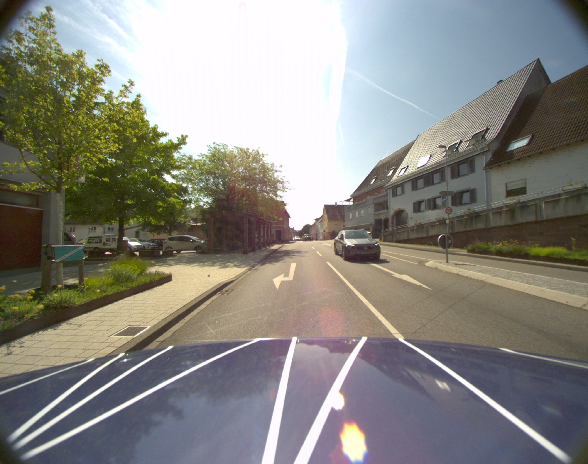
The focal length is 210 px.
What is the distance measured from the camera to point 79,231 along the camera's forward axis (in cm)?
4200

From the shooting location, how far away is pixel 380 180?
34892 mm

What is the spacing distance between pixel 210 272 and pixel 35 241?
5.35m

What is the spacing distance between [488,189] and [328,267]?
59.8ft

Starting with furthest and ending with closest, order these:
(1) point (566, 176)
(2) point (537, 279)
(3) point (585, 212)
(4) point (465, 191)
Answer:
1. (4) point (465, 191)
2. (1) point (566, 176)
3. (3) point (585, 212)
4. (2) point (537, 279)

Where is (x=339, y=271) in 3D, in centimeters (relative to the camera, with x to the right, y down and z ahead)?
(178, 148, 832)

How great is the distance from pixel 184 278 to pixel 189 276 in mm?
230

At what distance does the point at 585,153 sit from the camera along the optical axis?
1271 centimetres

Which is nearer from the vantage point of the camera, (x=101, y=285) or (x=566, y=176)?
(x=101, y=285)

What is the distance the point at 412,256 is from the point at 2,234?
1693 cm

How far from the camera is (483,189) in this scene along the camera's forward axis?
18.2m

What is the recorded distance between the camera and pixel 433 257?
39.2 feet

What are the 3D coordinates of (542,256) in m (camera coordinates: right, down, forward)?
(11.31, 0.99, 9.43)

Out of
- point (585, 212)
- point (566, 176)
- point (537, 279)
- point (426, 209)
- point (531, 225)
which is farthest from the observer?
point (426, 209)

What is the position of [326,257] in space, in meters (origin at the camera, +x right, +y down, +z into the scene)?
(1.90, 1.43, 12.47)

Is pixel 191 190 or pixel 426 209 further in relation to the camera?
pixel 426 209

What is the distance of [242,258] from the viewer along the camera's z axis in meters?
13.1

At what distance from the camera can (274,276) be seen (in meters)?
8.03

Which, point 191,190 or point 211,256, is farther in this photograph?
point 191,190

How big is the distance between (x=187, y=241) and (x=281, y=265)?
1053 cm

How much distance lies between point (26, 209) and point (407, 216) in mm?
31971

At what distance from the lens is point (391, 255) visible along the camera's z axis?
41.3ft

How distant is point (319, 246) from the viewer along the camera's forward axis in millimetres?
21811
